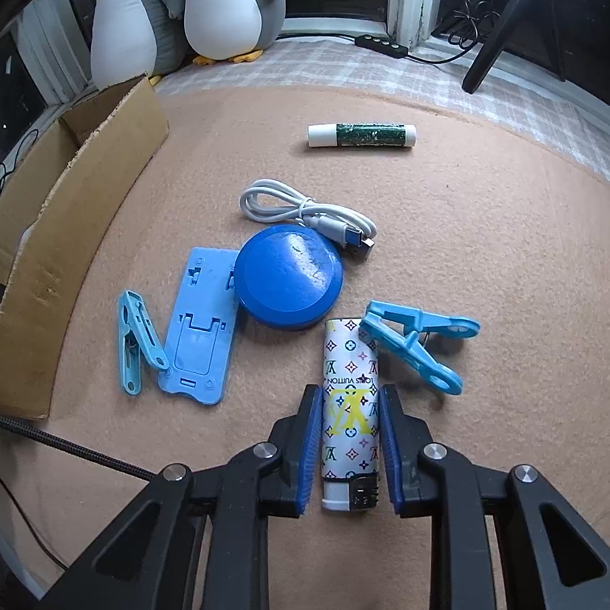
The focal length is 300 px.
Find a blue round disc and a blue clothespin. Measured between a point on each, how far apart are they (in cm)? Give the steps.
Blue round disc: pixel (287, 269), depth ≈ 12.9 cm
Blue clothespin: pixel (138, 337), depth ≈ 11.9 cm
Difference across the image ≈ 8.1 cm
Depth difference = 12.9 − 11.9 = 1.0 cm
Total distance = √(difference across the image² + depth difference²) = √(8.1² + 1.0²) = 8.2 cm
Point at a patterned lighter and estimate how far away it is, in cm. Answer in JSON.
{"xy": [349, 451], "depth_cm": 11.0}
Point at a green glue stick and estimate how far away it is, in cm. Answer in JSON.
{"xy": [324, 135], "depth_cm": 16.7}
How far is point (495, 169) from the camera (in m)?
0.176
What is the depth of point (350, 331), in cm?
12.5
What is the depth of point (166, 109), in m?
0.212
